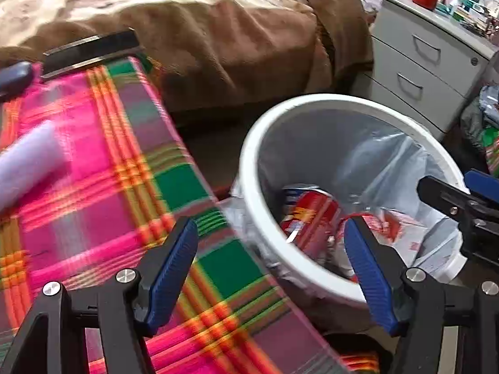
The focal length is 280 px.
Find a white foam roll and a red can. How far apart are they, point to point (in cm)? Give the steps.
White foam roll: pixel (36, 154), depth ≈ 16.2 cm
Red can: pixel (315, 217), depth ≈ 25.6 cm
Offset in the image plane ≈ 23.9 cm
Depth offset = 25.6 - 16.2 = 9.4 cm
Total distance = √(offset in the image plane² + depth offset²) = √(23.9² + 9.4²) = 25.7 cm
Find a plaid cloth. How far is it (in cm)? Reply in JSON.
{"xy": [235, 350], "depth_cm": 12.8}
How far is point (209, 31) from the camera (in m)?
0.578
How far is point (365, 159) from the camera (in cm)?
33.3
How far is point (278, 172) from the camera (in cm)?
30.4
